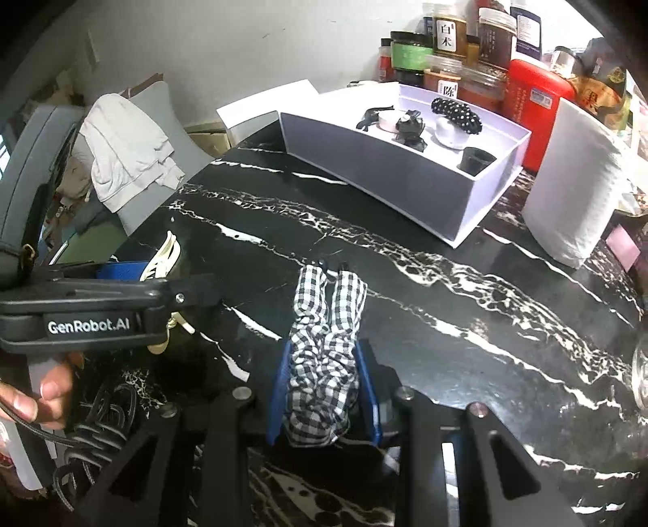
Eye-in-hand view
Q: what is distance of the black-and-white checked fabric hair clip seen at [328, 349] to the camera
A: The black-and-white checked fabric hair clip seen at [328, 349] sits about 111 millimetres away.
Q: Ranking the white cloth seen at [130, 150] and the white-and-grey box seen at [365, 162] by distance from the camera, which comes out farther?
A: The white cloth, it's more distant.
Q: Camera distance of pixel [504, 410]?
A: Around 99 millimetres.
Q: Estimate the true distance between the white cloth seen at [130, 150] and pixel [199, 372].
A: About 862 millimetres.
Q: Tell which is farther away: pixel [239, 406] or pixel [199, 372].
A: Pixel [199, 372] sits farther back.
